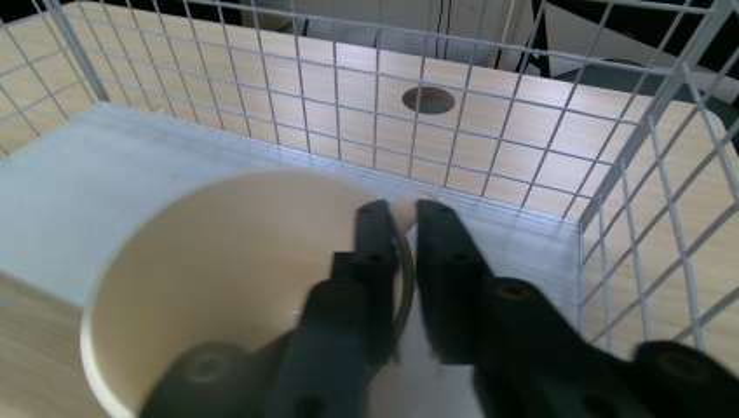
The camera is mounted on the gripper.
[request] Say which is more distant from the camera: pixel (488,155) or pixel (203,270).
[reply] pixel (488,155)
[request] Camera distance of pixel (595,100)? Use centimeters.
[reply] 36.7
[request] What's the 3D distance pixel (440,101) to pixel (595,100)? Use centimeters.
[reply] 15.2
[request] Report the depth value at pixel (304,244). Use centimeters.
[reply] 17.9
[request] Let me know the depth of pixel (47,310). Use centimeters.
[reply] 20.7
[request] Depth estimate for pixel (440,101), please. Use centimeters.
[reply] 36.7
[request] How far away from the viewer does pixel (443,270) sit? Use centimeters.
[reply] 8.1
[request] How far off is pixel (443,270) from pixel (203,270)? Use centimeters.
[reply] 12.1
